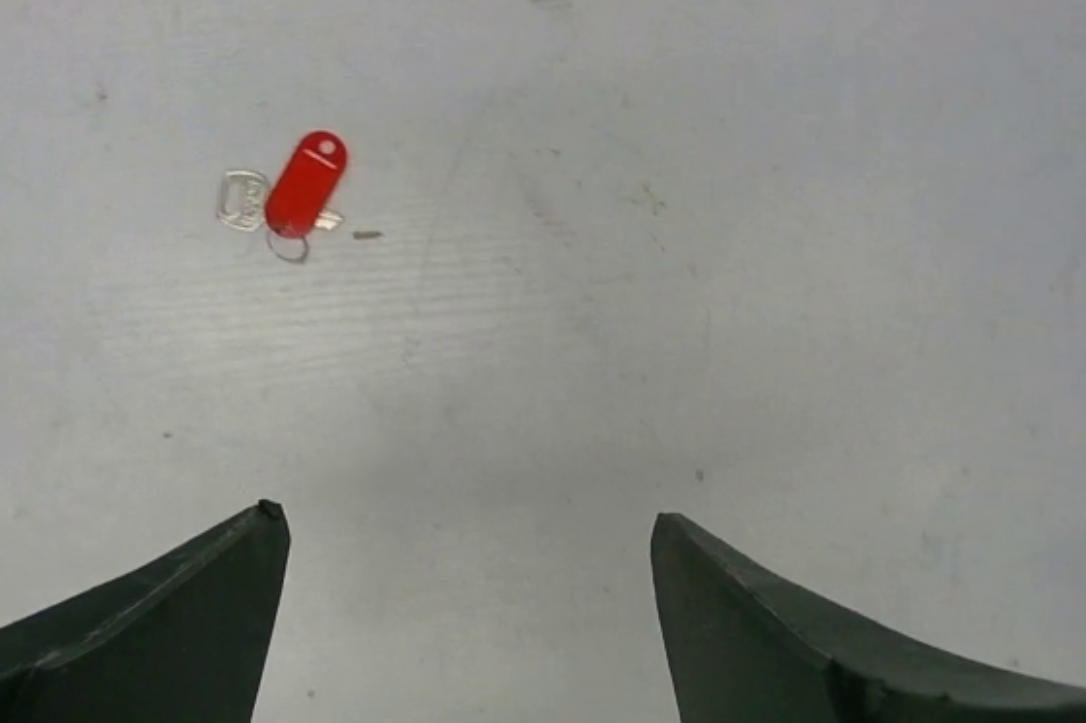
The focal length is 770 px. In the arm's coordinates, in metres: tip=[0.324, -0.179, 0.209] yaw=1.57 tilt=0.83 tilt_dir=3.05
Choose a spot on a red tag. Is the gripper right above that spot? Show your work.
Red tag: pixel (305, 185)
Spot straight below the gripper: (443, 447)
Error right in the image ≈ -0.060 m
Error up in the image ≈ 0.114 m
Image right, in the arm's axes = (cos(yaw), sin(yaw)) = (cos(1.57), sin(1.57)) = (0.001, 1.000)
Image up, in the arm's axes = (-sin(yaw), cos(yaw)) = (-1.000, 0.001)
Move = error right * image right + error up * image up = -0.060 * (0.001, 1.000) + 0.114 * (-1.000, 0.001) = (-0.114, -0.060) m
New position = tip + move = (0.324, -0.179) + (-0.114, -0.060) = (0.210, -0.239) m
Distance to move = sqrt((-0.114)^2 + (-0.060)^2) = 0.129 m
Lined up (within 0.02 m)? 0.129 >= 0.02, so no
